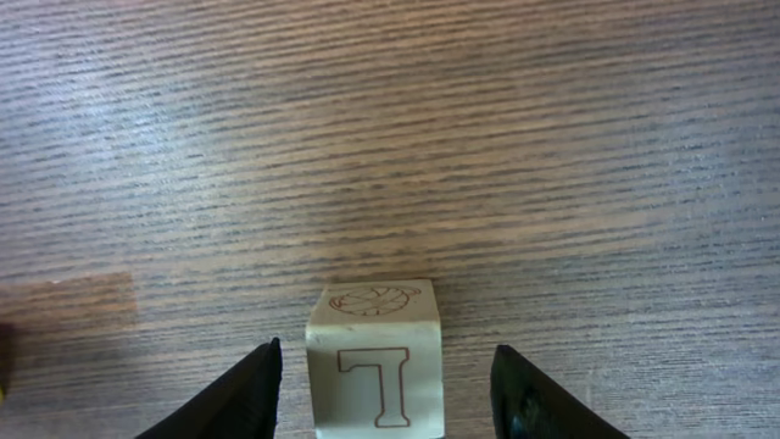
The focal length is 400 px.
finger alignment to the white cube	2 mm to the left and 14 mm up.
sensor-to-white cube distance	86 mm.
